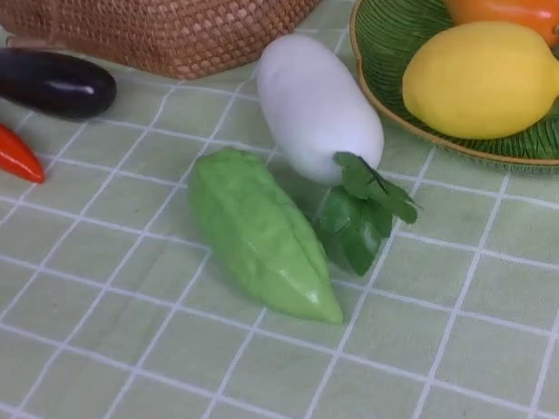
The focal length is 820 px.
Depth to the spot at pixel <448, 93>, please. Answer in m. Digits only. 0.43
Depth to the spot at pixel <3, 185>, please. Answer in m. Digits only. 0.54
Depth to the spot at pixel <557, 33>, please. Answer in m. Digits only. 0.47
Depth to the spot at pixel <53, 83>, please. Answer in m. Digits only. 0.54
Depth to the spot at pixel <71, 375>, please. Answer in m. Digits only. 0.43
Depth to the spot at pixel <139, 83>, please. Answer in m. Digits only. 0.58
